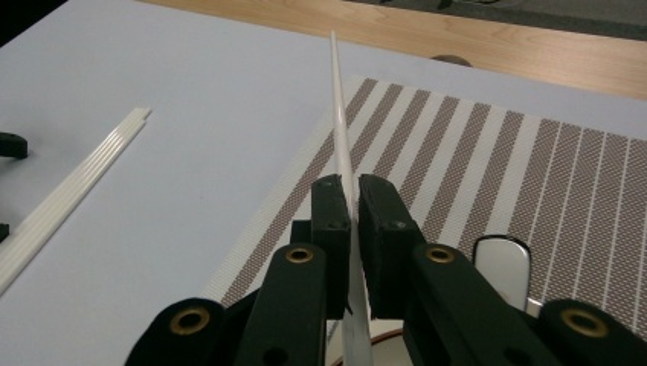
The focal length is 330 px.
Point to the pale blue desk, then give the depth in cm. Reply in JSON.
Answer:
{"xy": [191, 99], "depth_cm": 31.2}

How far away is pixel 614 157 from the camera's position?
20.6 cm

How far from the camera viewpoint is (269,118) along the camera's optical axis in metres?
0.279

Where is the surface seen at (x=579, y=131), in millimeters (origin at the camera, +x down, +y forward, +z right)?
(-34, 220, 172)

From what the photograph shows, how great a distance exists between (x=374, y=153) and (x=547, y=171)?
0.110m

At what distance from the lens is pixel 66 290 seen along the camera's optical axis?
0.742 ft

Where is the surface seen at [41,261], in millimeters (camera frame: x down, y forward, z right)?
(58, 243, -207)

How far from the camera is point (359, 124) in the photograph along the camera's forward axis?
25.8 centimetres

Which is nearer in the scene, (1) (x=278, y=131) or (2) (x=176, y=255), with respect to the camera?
(2) (x=176, y=255)

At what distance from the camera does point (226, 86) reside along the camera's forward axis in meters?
0.313

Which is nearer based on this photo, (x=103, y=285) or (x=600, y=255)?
(x=600, y=255)

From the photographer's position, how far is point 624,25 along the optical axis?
1.184 meters

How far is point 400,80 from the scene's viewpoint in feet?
0.905

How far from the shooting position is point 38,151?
1.023ft

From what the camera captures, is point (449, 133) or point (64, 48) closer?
point (449, 133)

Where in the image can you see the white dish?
(389, 353)

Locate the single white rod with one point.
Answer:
(341, 122)

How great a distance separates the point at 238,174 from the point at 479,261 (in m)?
0.188

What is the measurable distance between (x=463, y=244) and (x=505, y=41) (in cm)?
22.2

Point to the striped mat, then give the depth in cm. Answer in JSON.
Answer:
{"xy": [489, 153], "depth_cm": 22.4}

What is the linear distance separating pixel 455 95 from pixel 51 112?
39.7 cm
